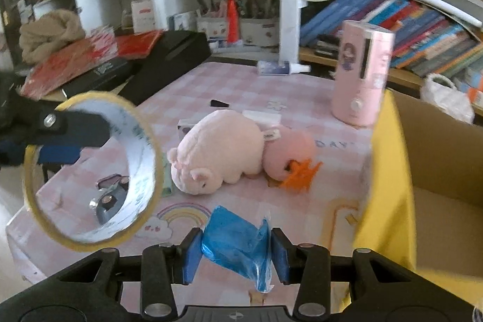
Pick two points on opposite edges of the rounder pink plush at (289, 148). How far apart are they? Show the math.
Actual span ~ 6.2 cm
Edge pixels: (262, 163), (312, 137)
Span in the image = sqrt((312 - 262)**2 + (163 - 137)**2) = 56 px
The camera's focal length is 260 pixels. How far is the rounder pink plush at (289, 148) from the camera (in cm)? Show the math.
Depth = focal length * actual span / span in the image = 260 * 6.2 / 56 = 28.8 cm
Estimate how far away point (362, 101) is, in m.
0.362
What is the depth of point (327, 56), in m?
0.541
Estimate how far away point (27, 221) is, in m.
0.257
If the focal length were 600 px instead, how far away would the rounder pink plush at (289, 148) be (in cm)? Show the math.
Depth = focal length * actual span / span in the image = 600 * 6.2 / 56 = 66.4 cm
